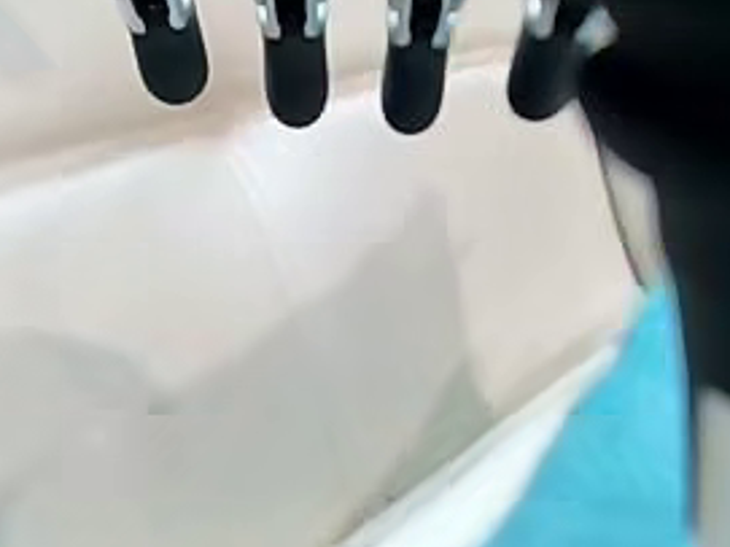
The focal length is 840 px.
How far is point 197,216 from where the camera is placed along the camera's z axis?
0.30 meters

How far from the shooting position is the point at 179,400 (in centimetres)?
29.2

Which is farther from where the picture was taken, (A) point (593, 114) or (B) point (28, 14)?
(B) point (28, 14)

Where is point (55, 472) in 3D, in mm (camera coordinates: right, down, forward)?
(-93, 60, 266)

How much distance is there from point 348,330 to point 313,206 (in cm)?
5.1

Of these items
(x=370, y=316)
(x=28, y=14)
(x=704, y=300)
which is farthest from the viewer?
(x=370, y=316)

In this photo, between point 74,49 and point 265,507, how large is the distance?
0.553 feet

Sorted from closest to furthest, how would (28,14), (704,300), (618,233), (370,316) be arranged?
(704,300)
(28,14)
(370,316)
(618,233)

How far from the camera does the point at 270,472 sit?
311 mm

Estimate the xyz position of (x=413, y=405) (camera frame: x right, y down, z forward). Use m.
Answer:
(0.020, 0.055, 0.357)

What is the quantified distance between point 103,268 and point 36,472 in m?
0.07

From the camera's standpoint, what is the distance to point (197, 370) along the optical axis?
297 mm

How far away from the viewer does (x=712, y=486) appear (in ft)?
0.21

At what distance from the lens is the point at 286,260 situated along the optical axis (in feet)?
1.06

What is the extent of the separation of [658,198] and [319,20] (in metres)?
0.14

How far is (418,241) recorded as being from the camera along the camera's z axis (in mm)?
367

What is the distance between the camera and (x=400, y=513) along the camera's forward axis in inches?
13.43

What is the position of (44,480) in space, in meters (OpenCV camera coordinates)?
(-0.095, 0.062, 0.264)

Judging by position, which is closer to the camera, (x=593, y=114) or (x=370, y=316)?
(x=593, y=114)

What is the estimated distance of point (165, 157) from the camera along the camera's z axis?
11.67 inches

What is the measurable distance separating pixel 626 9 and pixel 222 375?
0.26m

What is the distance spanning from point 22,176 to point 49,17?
0.05 m
